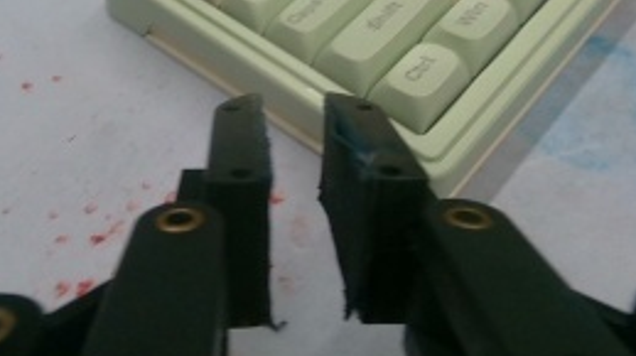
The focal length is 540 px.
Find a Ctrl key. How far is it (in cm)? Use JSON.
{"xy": [423, 84], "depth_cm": 13.4}
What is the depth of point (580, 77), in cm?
16.0
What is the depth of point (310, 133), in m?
0.158
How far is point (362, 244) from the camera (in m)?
0.088
